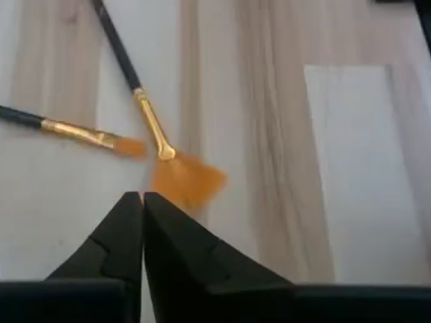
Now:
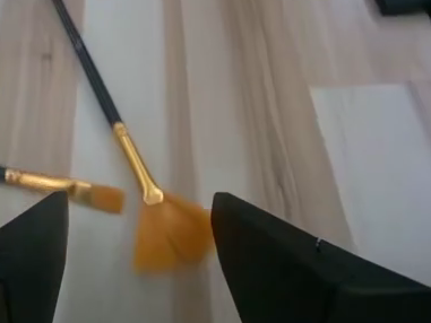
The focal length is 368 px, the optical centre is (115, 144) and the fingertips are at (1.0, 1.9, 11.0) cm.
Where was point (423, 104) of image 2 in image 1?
[396, 86]
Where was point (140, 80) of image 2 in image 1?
[158, 49]
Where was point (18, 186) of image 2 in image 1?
[52, 134]
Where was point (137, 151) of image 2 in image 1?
[154, 114]
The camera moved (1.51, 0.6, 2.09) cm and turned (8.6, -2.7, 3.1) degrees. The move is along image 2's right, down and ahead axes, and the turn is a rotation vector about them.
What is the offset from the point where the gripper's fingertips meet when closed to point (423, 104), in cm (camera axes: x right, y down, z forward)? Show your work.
In image 1: (396, 86)
Lens distortion: small
Corrected for the turn = (396, 86) rotated by (-8.6, 2.7, -3.1) degrees = (418, 125)
Parallax in y = 125 - 104 = 21 px
Pixels from centre = 125 - 144 = -19 px
Depth = (focal length * move down - pixels from centre * move ahead) / parallax = (368 * 0.6 - (-19) * 2.09) / 21 = (220.8 - (-39.71)) / 21 = 260.51 / 21 = 12.4 cm
Right of the camera ~ 10.6 cm
Down from the camera ~ -1.4 cm
From the fingertips = (right, down, depth) - fingertips = (10.6, -1.4, 12.4) - (1.0, 1.9, 11.0) = (9.6, -3.3, 1.4) cm
Would the fingertips close on that exact spot? no
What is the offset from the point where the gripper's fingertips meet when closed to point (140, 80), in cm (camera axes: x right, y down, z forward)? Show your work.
In image 1: (158, 49)
Lens distortion: small
Corrected for the turn = (158, 49) rotated by (-8.6, 2.7, -3.1) degrees = (171, 103)
Parallax in x = 171 - 140 = 31 px
Pixels from centre = 171 - 115 = 56 px
Depth = (focal length * move right - pixels from centre * move ahead) / parallax = (368 * 1.51 - 56 * 2.09) / 31 = (555.68 - 117.04) / 31 = 438.64 / 31 = 14.1 cm
Right of the camera = (x - centre x) * depth / focal length = (140 - 115) * 14.1 / 368 = 1.0 cm
Down from the camera = (y - centre y) * depth / focal length = (80 - 144) * 14.1 / 368 = -2.5 cm
From the fingertips = (right, down, depth) - fingertips = (1.0, -2.5, 14.1) - (1.0, 1.9, 11.0) = (0.0, -4.4, 3.1) cm
Would the fingertips close on that exact spot? no
